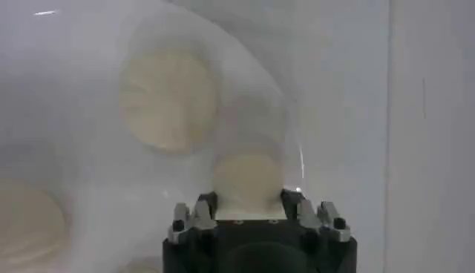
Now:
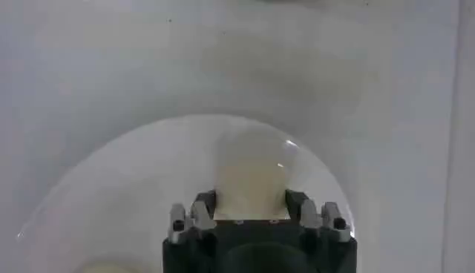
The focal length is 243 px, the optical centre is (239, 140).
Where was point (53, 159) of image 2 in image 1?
out of view
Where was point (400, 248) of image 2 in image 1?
[344, 155]
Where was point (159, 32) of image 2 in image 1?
out of view
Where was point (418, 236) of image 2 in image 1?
[361, 142]
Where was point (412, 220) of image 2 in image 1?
[354, 126]
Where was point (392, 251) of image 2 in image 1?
[336, 158]
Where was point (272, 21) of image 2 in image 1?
out of view
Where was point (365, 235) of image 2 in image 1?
[307, 141]
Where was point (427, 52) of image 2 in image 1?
out of view
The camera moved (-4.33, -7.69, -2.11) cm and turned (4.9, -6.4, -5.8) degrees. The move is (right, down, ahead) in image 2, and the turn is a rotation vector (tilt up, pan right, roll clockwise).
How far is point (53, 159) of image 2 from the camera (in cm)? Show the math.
Same point in image 1: out of view, so can't triangulate
Depth by eye ≈ 19.5 cm
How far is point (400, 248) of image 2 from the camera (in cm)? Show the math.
Same point in image 1: (344, 155)
Lens distortion: small
With the camera's turn undone = (344, 155) rotated by (-4.9, 6.4, 5.8) degrees = (376, 190)
Shift in y = 190 - 248 = -58 px
Pixels from centre = 190 - 140 = 50 px
Depth = (focal length · move down - pixels from centre · move ahead) / shift = (243 · (-7.69) - 50 · (-2.11)) / (-58) = (-1868.67 - (-105.5)) / (-58) = -1763.17 / (-58) = 30.4 cm
